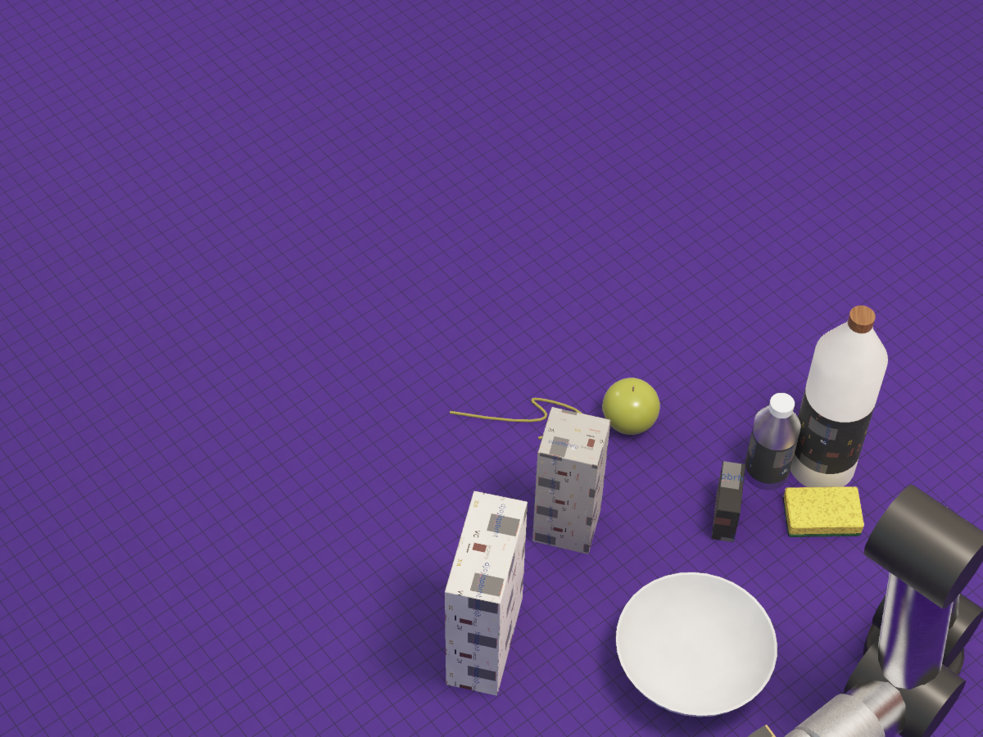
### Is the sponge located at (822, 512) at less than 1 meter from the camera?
No

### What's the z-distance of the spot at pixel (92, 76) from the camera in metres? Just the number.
2.85

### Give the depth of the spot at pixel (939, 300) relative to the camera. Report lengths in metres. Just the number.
2.60

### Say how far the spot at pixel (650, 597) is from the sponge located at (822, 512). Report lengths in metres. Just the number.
0.27

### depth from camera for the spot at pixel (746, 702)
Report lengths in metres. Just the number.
2.16

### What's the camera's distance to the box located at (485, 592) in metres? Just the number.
2.06

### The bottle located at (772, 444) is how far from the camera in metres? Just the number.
2.33

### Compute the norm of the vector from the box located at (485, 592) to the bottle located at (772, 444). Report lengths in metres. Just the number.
0.48

